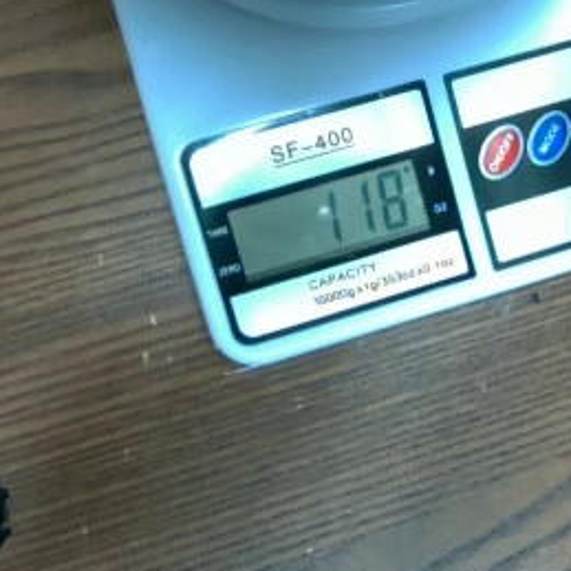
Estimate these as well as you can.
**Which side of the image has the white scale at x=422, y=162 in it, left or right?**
right

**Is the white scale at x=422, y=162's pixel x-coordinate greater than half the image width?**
yes

